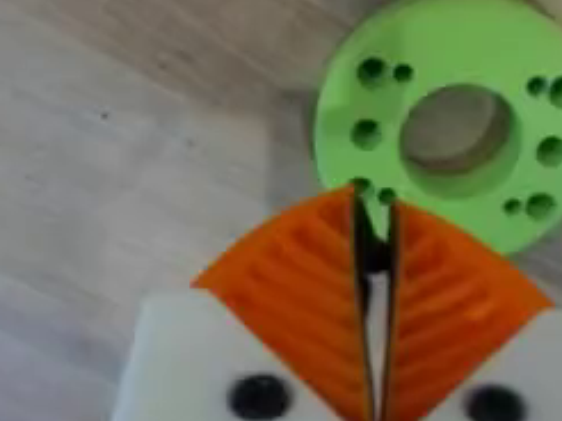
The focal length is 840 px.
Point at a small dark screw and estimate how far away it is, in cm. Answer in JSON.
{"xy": [259, 396], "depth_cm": 14.3}
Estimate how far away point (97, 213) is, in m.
0.278
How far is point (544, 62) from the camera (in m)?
0.240
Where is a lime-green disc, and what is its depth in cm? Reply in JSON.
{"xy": [453, 37], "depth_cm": 23.6}
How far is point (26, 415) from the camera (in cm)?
31.3
